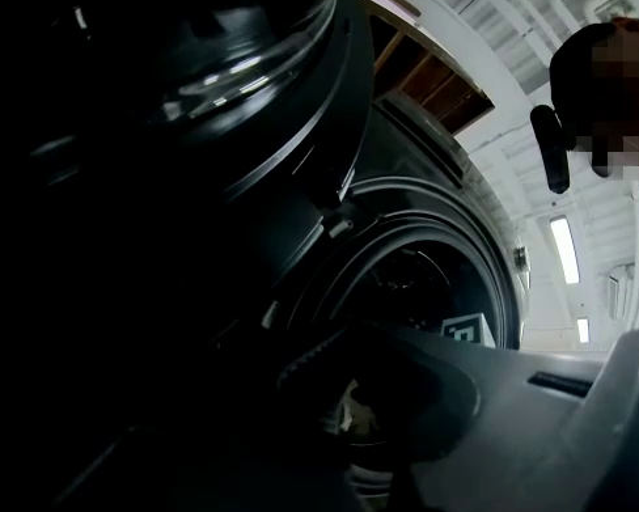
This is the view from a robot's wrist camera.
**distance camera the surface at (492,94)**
about 86.9 cm

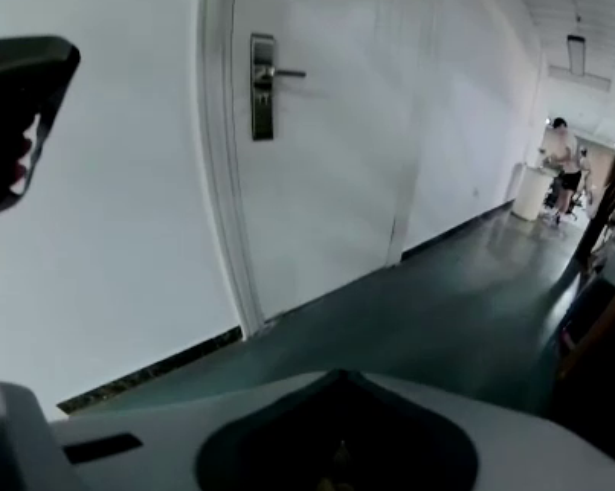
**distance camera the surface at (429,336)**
about 97.8 cm

